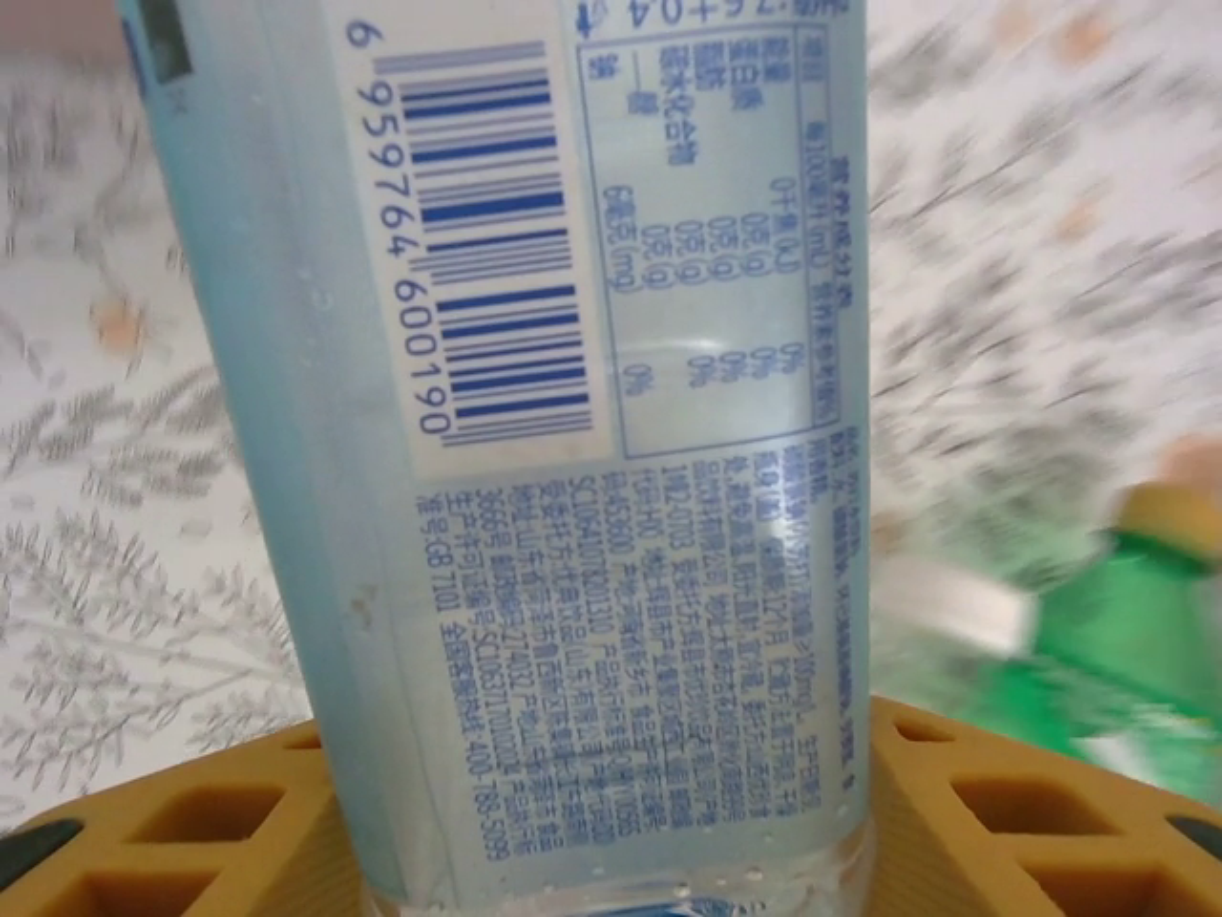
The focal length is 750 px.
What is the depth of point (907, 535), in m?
0.25
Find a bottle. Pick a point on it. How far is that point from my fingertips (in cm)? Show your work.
Where the fingertips would meet: at (618, 739), depth ≈ 9.3 cm
Bottle: at (527, 253), depth ≈ 5.4 cm
Forward = object depth - fingertip depth = 5.4 - 9.3 = -3.9 cm
Right of the fingertips ≈ -0.7 cm
Down from the fingertips ≈ -5.0 cm
Distance = sqrt(forward^2 + right^2 + down^2) = sqrt((-3.9)^2 + (-0.7)^2 + (-5.0)^2) = 6.4 cm
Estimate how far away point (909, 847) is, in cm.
6.7
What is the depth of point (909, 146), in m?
0.26
